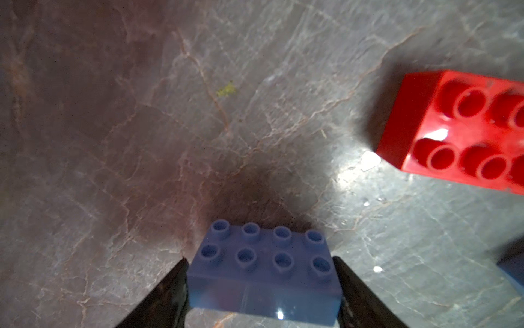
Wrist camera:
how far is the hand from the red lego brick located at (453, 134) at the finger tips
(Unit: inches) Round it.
4 in
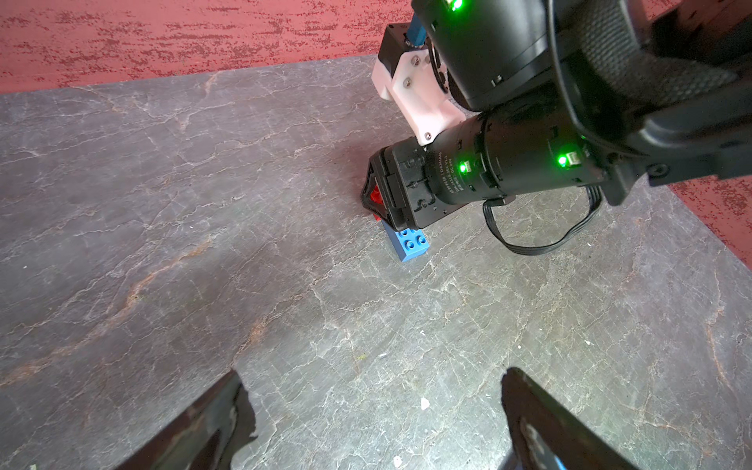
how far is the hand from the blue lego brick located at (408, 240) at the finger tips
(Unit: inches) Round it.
8 in
